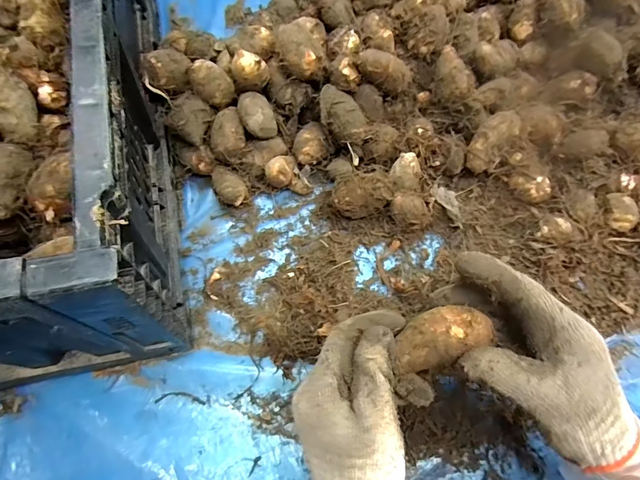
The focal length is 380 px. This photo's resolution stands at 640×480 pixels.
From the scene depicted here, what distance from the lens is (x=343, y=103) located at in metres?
0.379

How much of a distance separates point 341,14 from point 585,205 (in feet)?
1.037

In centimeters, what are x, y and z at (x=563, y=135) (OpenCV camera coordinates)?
(25.8, -11.0, 41.0)

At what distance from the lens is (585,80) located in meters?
0.404

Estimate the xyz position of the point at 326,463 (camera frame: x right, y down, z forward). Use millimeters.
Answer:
(4, 135, 230)

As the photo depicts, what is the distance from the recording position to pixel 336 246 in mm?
386

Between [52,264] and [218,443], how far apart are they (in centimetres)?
24.0

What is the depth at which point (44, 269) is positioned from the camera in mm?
146

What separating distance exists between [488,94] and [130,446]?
1.560 ft

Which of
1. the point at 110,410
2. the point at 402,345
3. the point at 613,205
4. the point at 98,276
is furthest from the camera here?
the point at 613,205

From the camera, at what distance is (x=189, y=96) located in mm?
377

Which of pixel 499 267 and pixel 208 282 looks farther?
pixel 208 282

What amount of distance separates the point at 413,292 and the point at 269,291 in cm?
14.0

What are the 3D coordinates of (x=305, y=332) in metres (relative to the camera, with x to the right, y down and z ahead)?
(-0.013, 0.085, 0.353)

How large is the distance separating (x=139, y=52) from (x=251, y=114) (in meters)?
0.145

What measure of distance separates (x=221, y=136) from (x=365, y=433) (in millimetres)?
293

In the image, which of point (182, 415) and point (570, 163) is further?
point (570, 163)

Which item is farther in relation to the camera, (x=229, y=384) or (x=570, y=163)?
(x=570, y=163)

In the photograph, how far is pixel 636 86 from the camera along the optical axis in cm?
42.4

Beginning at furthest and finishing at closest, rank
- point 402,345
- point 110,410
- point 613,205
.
point 613,205, point 110,410, point 402,345

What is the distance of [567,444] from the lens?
0.241 metres

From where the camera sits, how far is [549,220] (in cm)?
37.7

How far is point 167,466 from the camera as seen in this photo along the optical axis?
0.312m
